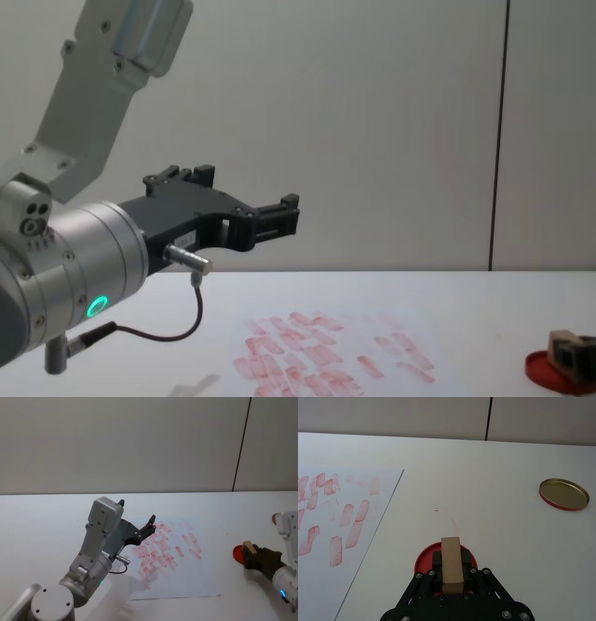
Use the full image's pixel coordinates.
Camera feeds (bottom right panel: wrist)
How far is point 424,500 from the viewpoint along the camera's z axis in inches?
10.83

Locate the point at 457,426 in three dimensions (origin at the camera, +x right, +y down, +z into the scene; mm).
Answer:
(24, -174, 383)

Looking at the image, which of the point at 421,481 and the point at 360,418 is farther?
the point at 360,418

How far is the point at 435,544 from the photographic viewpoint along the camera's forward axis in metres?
0.21

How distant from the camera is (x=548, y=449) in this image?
36.2 centimetres

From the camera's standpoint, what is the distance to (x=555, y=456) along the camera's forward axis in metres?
0.34

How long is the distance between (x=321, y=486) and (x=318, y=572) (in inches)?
6.17

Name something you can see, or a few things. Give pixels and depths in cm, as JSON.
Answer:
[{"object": "stamp", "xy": [451, 555], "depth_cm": 16.1}]

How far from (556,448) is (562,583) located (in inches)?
11.07

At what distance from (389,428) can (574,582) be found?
0.42 meters

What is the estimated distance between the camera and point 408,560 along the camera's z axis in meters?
0.21

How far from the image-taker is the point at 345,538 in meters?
0.23

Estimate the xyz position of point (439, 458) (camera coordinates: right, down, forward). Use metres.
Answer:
(-0.013, -0.096, 0.345)

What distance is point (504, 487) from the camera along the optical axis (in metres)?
0.29

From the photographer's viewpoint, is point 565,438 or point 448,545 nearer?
point 448,545

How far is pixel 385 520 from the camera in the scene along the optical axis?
0.25 meters

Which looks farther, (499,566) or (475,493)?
(475,493)

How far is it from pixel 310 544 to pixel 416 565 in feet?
0.46
